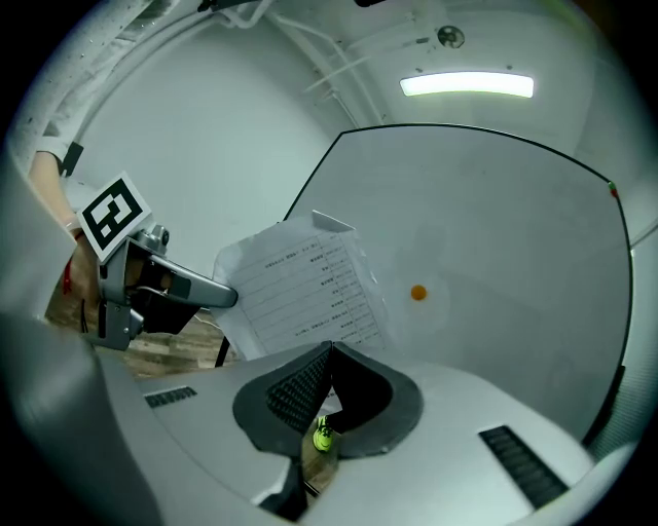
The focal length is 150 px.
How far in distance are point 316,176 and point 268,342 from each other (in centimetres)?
69.6

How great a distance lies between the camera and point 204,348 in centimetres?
118.6

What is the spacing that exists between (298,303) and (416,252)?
0.300 m

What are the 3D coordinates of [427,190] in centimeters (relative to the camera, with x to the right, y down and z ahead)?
(27.3, -20.4, 37.8)

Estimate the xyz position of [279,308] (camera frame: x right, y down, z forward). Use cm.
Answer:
(-6.7, 6.0, 19.2)

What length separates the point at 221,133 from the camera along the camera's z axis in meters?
1.211

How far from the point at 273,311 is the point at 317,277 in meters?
0.072

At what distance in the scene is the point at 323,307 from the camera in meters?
0.197

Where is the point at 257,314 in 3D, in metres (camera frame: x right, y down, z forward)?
(-0.096, 0.069, 0.188)

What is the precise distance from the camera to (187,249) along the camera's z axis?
1.353m

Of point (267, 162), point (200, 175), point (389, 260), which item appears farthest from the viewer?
point (267, 162)

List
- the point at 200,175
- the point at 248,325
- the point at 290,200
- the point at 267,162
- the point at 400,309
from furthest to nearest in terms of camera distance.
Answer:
1. the point at 290,200
2. the point at 267,162
3. the point at 200,175
4. the point at 400,309
5. the point at 248,325

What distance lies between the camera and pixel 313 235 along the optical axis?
197 millimetres

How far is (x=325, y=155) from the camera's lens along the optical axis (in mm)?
697

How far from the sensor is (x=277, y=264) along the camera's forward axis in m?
0.193

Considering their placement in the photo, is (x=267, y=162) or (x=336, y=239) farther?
(x=267, y=162)

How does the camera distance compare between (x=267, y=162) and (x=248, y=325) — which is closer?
(x=248, y=325)

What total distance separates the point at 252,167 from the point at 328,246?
204.0 centimetres

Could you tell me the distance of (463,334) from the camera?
241 millimetres

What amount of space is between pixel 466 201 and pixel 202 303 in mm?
557

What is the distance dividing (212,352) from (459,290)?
6.284 feet

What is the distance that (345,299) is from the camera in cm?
20.0

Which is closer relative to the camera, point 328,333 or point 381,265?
point 328,333
